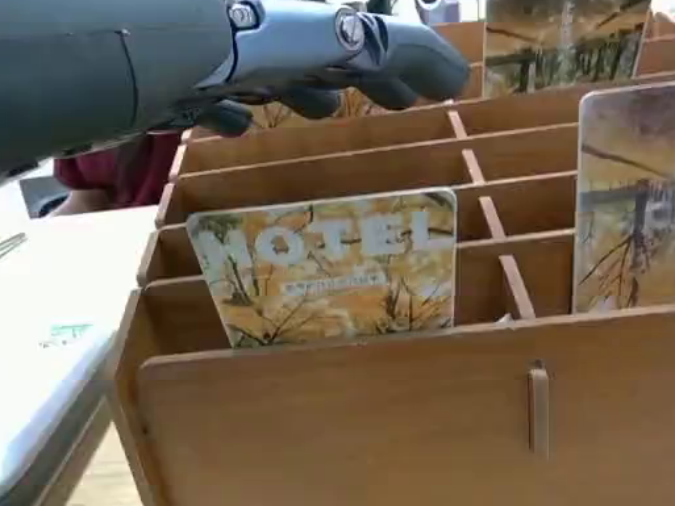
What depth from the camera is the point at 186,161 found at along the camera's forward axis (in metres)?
0.174

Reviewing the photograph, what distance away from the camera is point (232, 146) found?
177 mm

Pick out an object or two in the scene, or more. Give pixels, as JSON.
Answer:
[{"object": "rack", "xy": [494, 452]}]

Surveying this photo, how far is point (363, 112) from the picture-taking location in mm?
174

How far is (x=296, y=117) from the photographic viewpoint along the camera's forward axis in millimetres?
176

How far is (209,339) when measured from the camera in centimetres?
13.4
